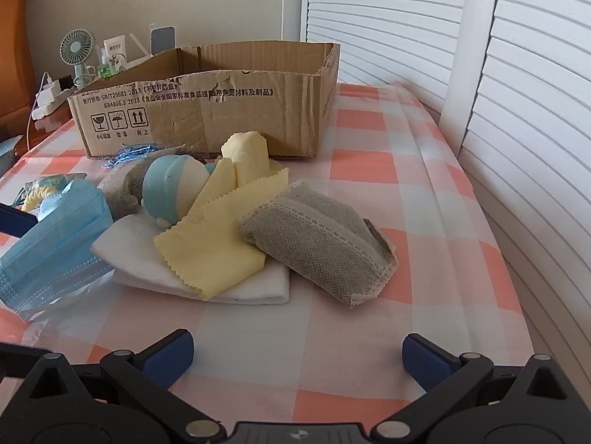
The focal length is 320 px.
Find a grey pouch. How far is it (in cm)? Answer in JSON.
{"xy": [318, 235], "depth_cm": 17.3}
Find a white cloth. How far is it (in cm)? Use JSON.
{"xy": [127, 247], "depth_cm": 16.4}
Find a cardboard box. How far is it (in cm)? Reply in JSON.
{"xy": [195, 96], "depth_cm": 22.8}
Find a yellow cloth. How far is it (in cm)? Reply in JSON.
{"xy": [205, 249], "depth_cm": 17.3}
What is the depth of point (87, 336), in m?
0.145
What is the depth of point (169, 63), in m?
0.388
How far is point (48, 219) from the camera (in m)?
0.134
